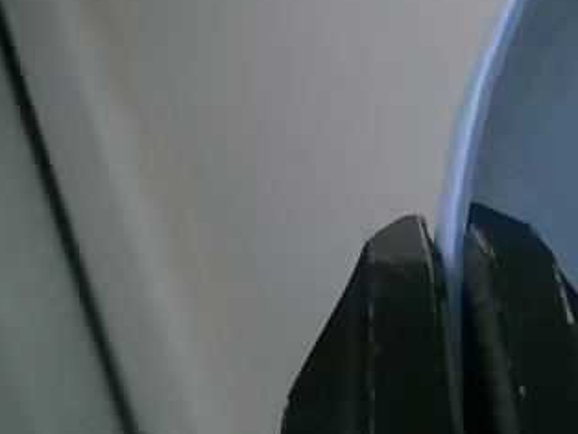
Question: Which sits closer to the camera, the spot at pixel (545,144) or the spot at pixel (553,279), in this frame?
Answer: spot at pixel (553,279)

Question: Measure how far the spot at pixel (307,423) and the spot at pixel (553,279) are from each other. Answer in cm. Just the number.
Answer: 3.0

Question: The spot at pixel (377,320) is how far from the camera (cm)? Just the number.
Answer: 6.9

Question: Which is farther away in this picture, the spot at pixel (547,128) or the spot at pixel (307,423)?
Answer: spot at pixel (547,128)

Question: Work out how far the spot at pixel (420,224) is from the spot at pixel (460,325). Answer in cm. Just the number.
Answer: 1.3

Question: Find the distance between the spot at pixel (420,224) and the camera. Answer in cm. Just the number.
Answer: 8.3

Question: Camera distance of the spot at pixel (460,325) (cm)? Just the number.
Answer: 7.6

Question: The spot at pixel (545,144) and the spot at pixel (547,128): distance (cm)? Just the number.
Answer: 0.3

